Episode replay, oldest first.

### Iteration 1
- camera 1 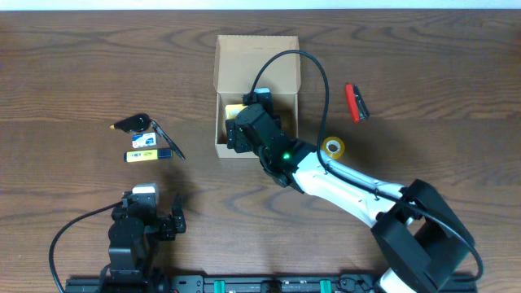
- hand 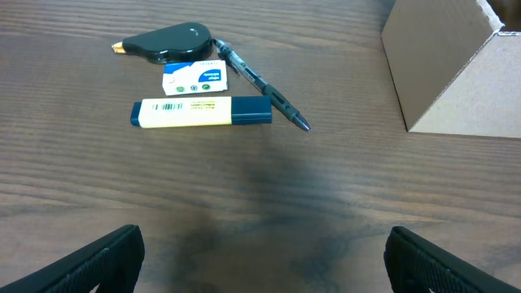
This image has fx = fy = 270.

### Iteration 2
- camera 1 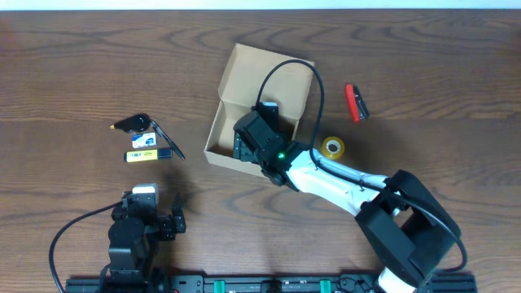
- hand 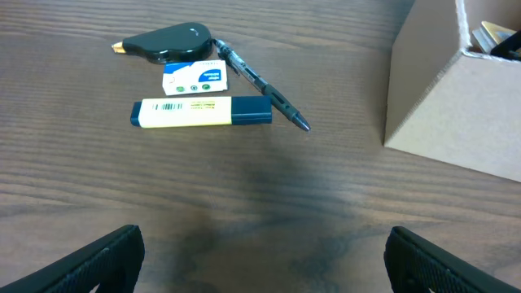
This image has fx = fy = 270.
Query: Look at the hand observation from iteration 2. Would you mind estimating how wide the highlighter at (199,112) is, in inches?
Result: 1.0 inches
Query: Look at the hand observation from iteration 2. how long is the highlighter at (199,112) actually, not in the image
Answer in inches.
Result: 4.5 inches
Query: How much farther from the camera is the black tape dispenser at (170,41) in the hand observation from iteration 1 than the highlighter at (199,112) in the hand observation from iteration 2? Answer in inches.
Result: 1.6 inches
